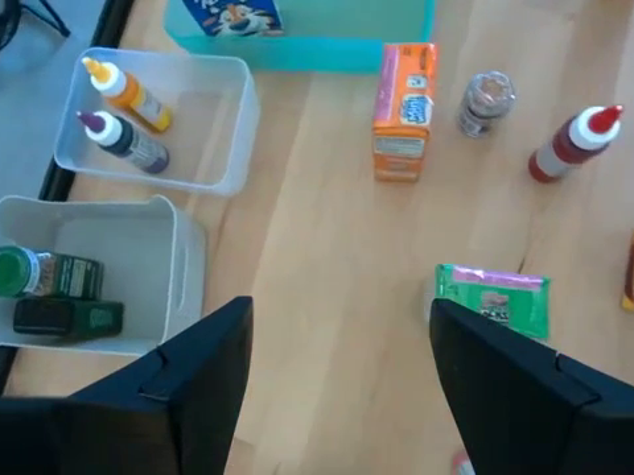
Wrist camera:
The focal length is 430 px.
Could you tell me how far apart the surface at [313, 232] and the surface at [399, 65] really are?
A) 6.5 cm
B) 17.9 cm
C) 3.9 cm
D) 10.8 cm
B
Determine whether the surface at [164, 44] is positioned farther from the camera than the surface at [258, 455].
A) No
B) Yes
B
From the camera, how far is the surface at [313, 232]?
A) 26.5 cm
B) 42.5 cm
B
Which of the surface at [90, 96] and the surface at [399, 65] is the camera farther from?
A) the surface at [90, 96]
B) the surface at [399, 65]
A
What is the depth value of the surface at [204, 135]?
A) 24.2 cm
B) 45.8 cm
B
